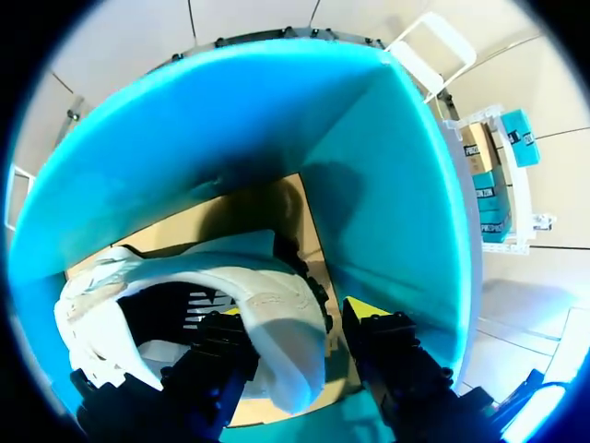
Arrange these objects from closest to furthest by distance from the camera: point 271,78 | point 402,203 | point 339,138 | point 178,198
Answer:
1. point 271,78
2. point 402,203
3. point 339,138
4. point 178,198

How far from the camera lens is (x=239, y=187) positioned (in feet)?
0.490

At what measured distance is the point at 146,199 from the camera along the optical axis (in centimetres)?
8.1

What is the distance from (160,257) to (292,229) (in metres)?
0.126

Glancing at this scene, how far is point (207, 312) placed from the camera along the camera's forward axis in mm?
110

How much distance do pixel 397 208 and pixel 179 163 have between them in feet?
0.297

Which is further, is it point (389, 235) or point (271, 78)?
point (389, 235)

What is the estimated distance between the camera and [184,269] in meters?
0.069

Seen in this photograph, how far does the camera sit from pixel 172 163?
0.064m

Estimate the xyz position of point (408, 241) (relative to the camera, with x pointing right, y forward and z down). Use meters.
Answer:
(0.038, 0.066, 0.005)

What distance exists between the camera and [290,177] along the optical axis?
0.168 meters

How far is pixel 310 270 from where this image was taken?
0.173 m

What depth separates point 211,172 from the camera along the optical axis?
0.093m

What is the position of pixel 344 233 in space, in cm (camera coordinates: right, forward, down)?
(2.3, 12.0, 0.4)

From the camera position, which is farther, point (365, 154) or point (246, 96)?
point (365, 154)

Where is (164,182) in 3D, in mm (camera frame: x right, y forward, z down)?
(-71, 75, -22)

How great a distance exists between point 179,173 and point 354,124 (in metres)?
0.083

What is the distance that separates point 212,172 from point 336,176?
2.70 inches

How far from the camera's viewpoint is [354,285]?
0.433ft

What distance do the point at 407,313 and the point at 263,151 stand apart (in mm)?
108

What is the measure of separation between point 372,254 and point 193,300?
0.384ft

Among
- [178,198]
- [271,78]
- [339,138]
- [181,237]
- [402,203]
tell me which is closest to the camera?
[271,78]

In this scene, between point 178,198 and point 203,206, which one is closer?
point 178,198
